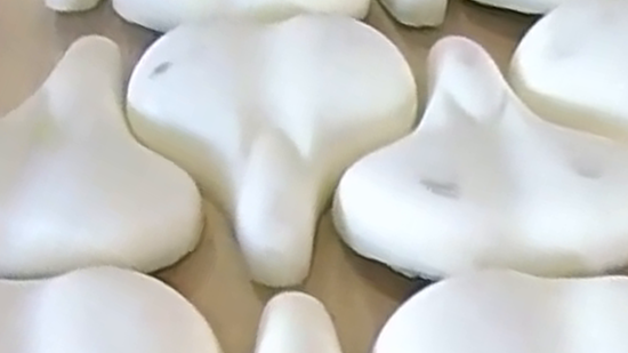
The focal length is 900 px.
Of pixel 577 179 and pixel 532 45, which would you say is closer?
pixel 577 179

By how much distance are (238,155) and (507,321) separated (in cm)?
24.6

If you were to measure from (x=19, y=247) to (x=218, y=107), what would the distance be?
200mm

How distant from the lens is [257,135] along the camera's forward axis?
735mm

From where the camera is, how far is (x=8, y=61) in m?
0.885

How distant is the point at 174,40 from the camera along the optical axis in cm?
77.4

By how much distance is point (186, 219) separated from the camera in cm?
71.3

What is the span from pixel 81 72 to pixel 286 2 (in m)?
0.206

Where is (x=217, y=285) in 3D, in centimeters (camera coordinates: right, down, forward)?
(-7.9, 8.7, 73.3)

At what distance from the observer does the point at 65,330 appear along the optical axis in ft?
1.933

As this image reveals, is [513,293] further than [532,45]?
No

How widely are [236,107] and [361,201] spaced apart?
0.133 m

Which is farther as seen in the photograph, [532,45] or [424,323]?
[532,45]

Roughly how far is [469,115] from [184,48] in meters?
0.245

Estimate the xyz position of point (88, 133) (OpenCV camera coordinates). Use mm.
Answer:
(-189, -36, 742)

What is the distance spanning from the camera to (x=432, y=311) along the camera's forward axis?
25.06 inches

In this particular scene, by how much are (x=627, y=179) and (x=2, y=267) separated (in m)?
0.465

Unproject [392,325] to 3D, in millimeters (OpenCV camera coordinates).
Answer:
(53, 103, 649)

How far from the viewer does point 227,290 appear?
73.4 centimetres

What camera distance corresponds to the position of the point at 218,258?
0.750 m

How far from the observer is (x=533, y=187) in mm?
681
